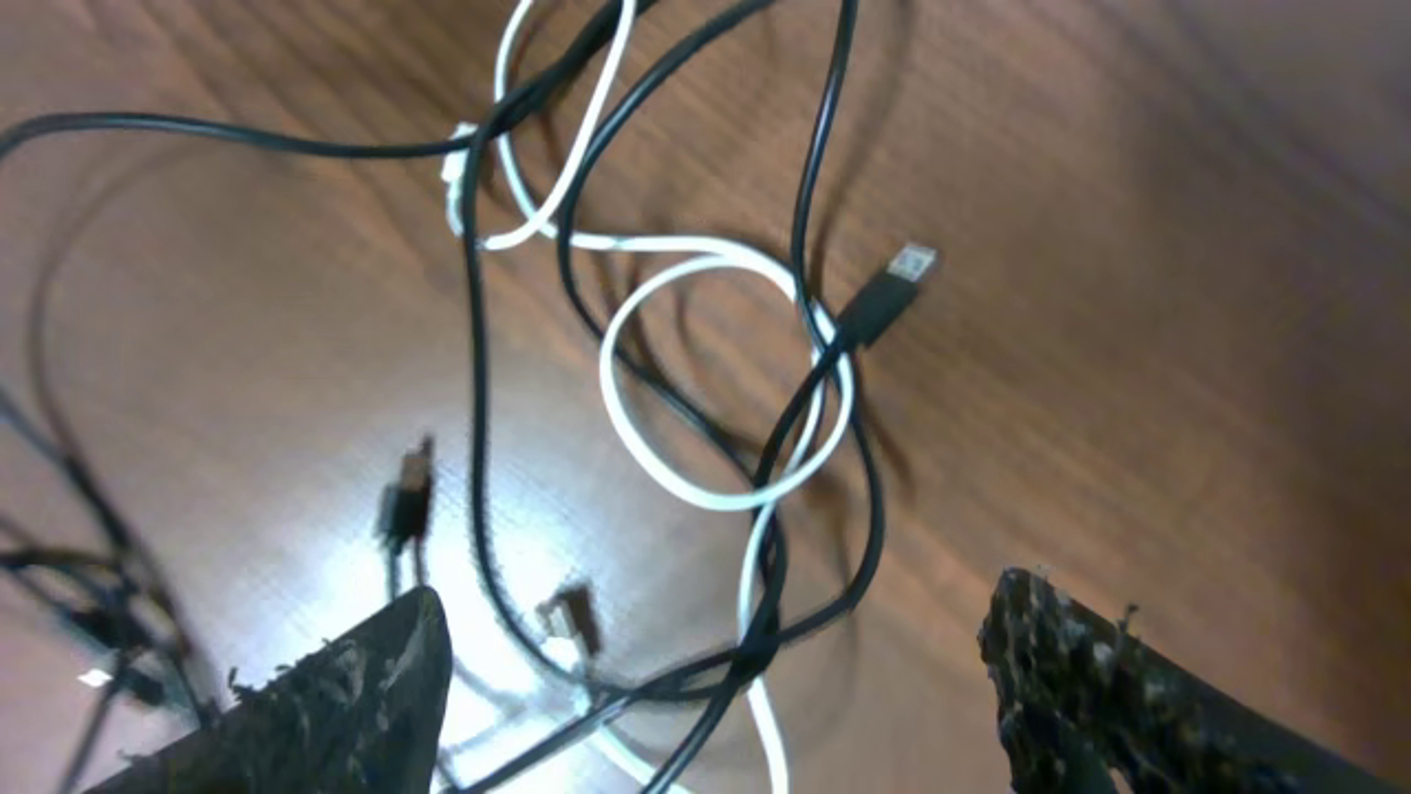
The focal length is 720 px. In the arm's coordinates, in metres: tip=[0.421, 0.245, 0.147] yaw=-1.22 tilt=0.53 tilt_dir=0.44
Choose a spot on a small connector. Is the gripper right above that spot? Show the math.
Small connector: at (889, 290)
Going straight down, the gripper lands at: (724, 538)
Offset right in the picture ≈ 0.056 m
Offset up in the picture ≈ 0.085 m
Picture right, in the arm's axes = (cos(yaw), sin(yaw)) = (cos(-1.22), sin(-1.22)) = (0.344, -0.939)
Picture up, in the arm's axes = (-sin(yaw), cos(yaw)) = (0.939, 0.344)
Move = offset right × picture right + offset up × picture up = 0.056 × (0.344, -0.939) + 0.085 × (0.939, 0.344) = (0.099, -0.023) m
Target = tip + move = (0.421, 0.245) + (0.099, -0.023) = (0.520, 0.222) m
Distance to move = √(0.099² + (-0.023)²) = 0.102 m
Lined up (within 0.02 m)? 0.102 ≥ 0.02, so no
